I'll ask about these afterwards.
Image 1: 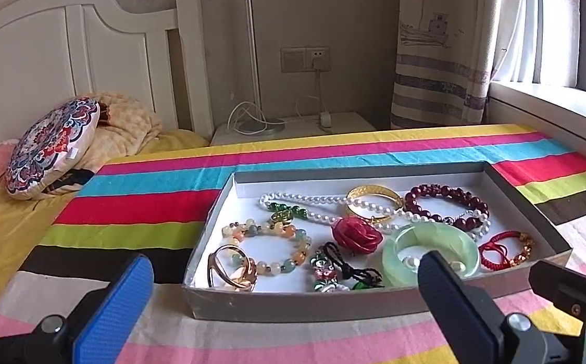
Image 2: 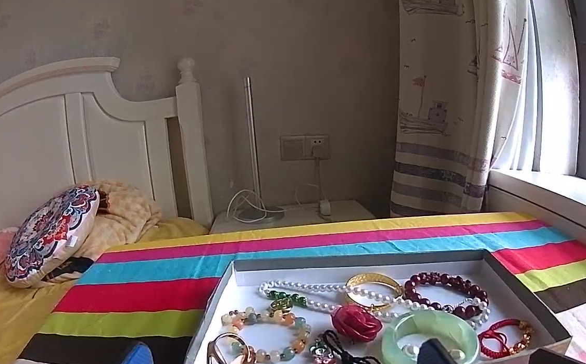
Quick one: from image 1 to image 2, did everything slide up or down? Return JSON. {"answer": "down"}
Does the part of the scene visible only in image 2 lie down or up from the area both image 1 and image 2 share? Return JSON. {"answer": "up"}
